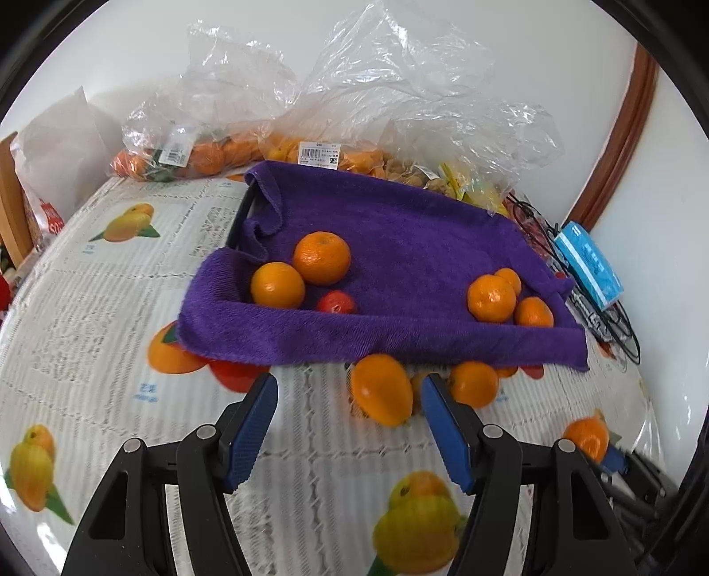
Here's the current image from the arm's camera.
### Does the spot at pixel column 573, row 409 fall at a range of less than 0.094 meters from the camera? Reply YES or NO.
NO

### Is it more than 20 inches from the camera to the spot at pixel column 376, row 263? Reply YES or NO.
NO

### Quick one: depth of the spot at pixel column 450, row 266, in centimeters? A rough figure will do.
26 centimeters

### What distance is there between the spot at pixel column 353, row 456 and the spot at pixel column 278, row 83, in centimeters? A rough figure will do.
31 centimeters

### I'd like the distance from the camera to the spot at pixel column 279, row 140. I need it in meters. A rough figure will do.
0.30 meters

